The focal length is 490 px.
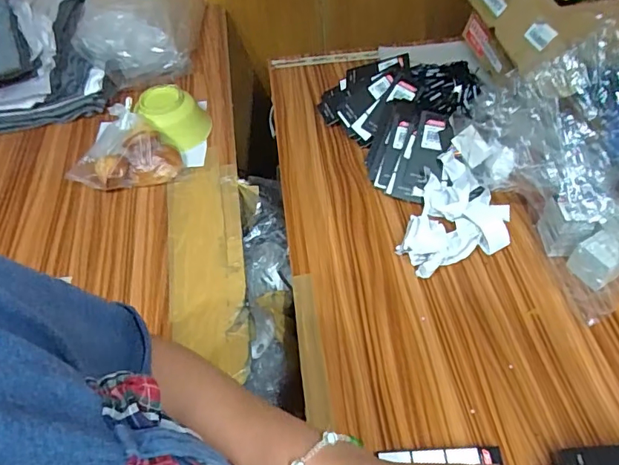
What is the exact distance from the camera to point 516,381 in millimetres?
539

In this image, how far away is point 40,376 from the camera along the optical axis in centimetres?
19.5

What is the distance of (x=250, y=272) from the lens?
710 mm

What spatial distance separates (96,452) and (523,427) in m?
0.460

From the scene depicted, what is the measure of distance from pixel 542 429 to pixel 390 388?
160 millimetres

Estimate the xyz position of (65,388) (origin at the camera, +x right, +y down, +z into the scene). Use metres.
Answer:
(-0.100, 0.064, 0.200)

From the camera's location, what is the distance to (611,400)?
523 mm

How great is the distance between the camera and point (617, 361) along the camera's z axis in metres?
0.544

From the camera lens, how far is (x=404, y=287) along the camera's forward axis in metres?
0.615

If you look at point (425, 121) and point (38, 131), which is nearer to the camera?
point (425, 121)

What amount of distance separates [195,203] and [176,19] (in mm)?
540

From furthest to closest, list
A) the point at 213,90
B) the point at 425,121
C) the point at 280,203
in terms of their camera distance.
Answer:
the point at 213,90, the point at 280,203, the point at 425,121

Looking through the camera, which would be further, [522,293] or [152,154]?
[152,154]

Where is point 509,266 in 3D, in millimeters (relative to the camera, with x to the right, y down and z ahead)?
(260, 44, 634)

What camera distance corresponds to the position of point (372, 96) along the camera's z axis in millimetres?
787

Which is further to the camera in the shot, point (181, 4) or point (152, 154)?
point (181, 4)

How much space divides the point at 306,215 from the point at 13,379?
1.836ft

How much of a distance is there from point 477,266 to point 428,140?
19.3cm

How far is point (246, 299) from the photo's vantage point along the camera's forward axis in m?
0.619

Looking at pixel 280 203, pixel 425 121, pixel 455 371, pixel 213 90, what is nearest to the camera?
pixel 455 371

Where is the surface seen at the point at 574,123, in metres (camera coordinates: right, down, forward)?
(0.310, -0.127, 0.571)

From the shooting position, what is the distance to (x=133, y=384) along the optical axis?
0.222 metres

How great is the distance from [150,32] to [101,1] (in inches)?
9.22
